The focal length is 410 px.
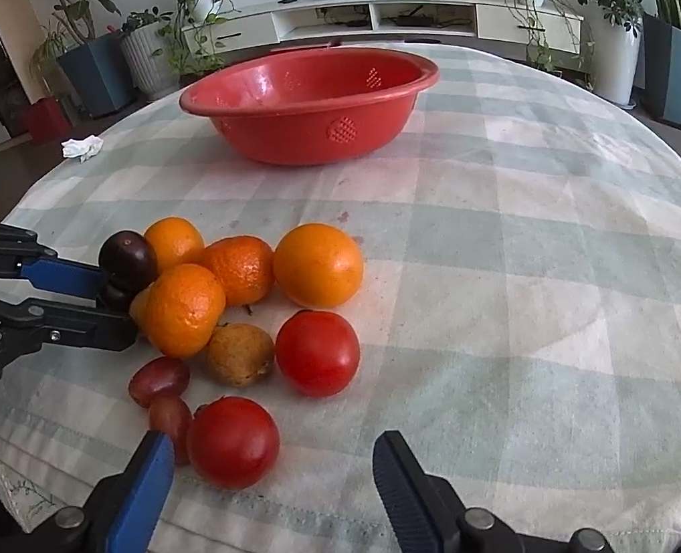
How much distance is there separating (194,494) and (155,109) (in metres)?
0.494

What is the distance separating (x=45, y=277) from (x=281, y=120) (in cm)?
15.9

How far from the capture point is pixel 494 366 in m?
0.158

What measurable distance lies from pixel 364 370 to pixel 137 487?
0.340 feet

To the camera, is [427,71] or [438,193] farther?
[427,71]

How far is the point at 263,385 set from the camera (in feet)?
0.518

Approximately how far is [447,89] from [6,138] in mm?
3716

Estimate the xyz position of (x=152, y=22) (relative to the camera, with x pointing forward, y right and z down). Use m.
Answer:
(1.849, -0.973, -1.512)

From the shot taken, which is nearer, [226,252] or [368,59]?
[226,252]

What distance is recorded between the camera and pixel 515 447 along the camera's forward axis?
0.428ft

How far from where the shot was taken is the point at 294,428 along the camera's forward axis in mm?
142

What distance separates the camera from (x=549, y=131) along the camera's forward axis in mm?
318

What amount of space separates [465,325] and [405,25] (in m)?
2.138

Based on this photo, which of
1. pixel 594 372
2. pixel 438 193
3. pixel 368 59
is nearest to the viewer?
pixel 594 372

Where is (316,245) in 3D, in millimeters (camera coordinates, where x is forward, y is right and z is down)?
(176, -10, -13)

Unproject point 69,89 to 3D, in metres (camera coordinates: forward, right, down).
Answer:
(2.237, -1.817, -1.430)

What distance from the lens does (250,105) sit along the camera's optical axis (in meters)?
0.345

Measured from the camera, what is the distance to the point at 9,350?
0.113 m

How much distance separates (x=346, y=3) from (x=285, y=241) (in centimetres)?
201.0

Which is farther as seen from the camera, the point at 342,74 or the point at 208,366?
the point at 342,74

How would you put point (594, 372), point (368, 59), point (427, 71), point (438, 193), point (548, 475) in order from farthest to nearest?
point (368, 59) → point (427, 71) → point (438, 193) → point (594, 372) → point (548, 475)

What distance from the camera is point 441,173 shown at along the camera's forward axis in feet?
0.881

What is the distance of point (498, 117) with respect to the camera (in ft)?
1.115
